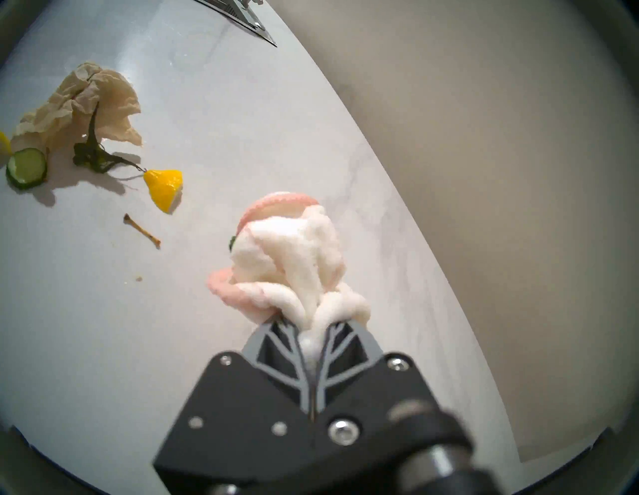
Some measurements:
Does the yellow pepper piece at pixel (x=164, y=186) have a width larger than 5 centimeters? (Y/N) N.
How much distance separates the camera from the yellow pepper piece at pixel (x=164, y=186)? About 16.0 centimeters.
